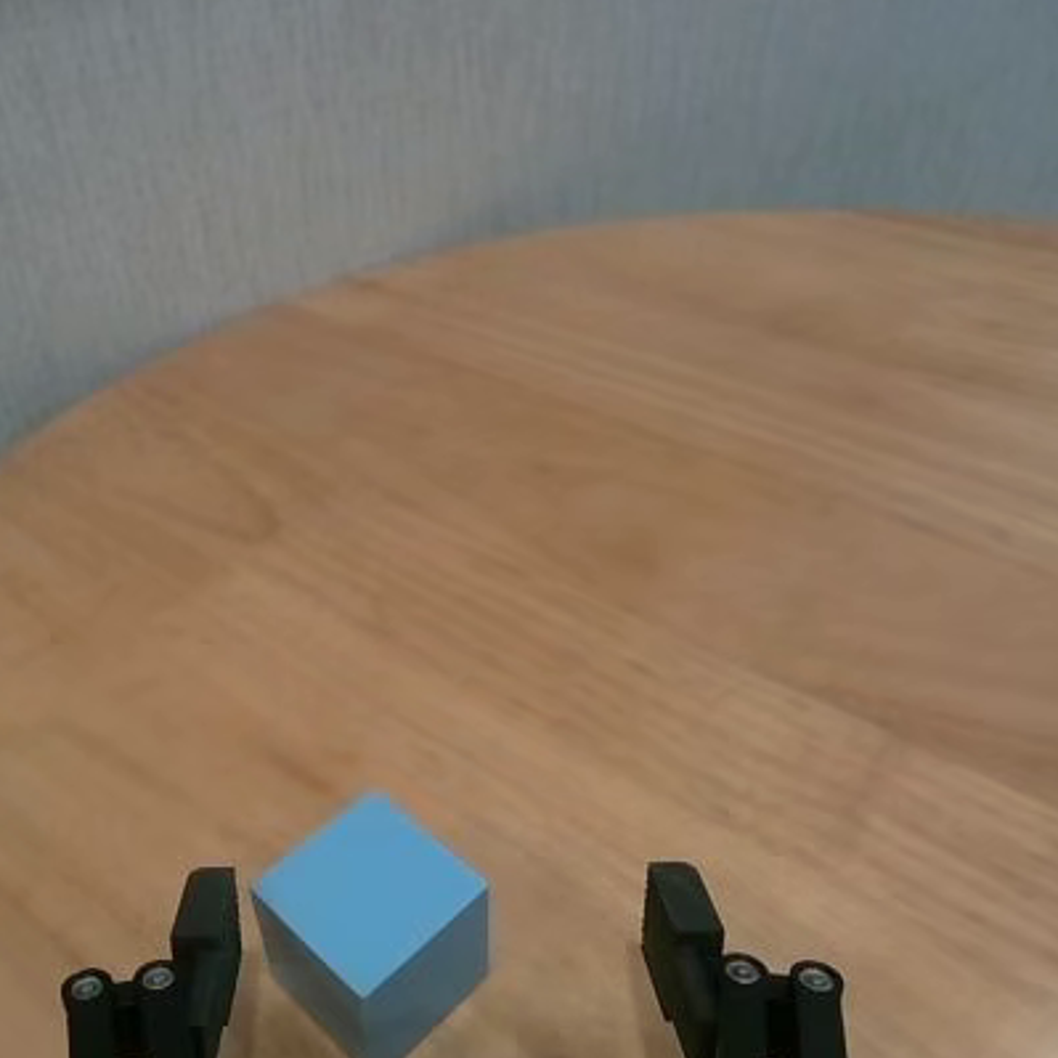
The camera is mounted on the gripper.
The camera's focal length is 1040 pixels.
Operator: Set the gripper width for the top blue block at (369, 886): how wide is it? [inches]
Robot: about 1.1 inches
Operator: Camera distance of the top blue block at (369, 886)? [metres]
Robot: about 0.178 metres
